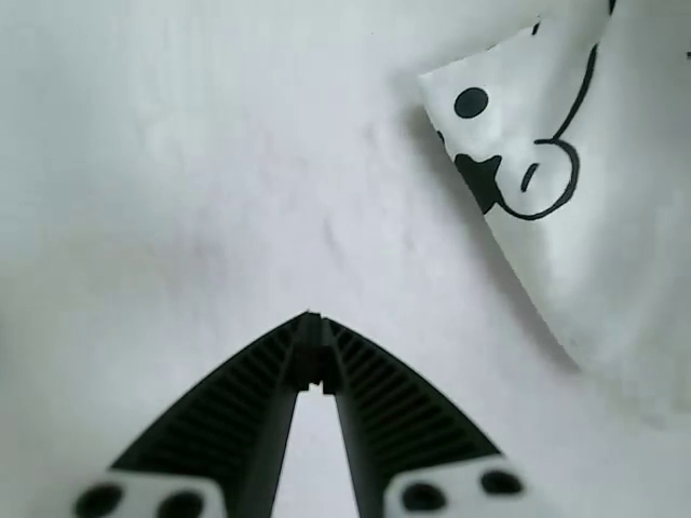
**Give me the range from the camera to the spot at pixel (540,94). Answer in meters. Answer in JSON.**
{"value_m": 0.184}

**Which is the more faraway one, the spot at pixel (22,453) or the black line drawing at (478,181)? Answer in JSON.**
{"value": "spot at pixel (22,453)"}

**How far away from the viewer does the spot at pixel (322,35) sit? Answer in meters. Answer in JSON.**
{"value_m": 0.192}

